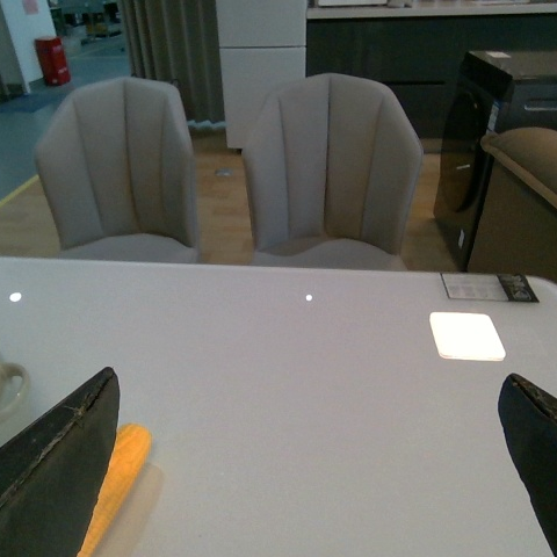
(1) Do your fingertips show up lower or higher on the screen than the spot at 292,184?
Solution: lower
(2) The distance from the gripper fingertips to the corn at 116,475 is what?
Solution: 386 millimetres
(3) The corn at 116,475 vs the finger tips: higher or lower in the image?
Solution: lower
